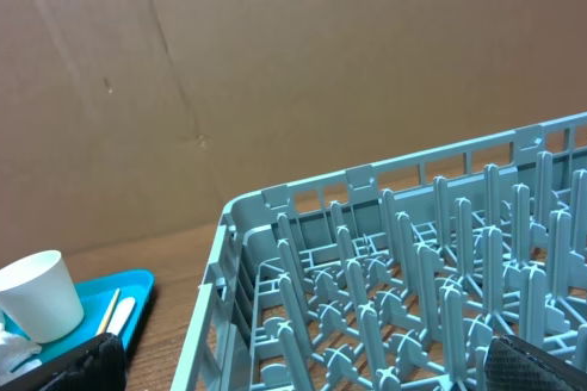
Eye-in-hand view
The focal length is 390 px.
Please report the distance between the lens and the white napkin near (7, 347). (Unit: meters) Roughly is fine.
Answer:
Close to 0.41 m.
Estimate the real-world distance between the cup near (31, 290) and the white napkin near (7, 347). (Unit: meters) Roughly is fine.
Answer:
Close to 0.07 m.
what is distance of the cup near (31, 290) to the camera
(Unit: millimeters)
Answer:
Around 392 mm.
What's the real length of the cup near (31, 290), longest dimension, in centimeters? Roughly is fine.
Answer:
I'd say 10 cm.
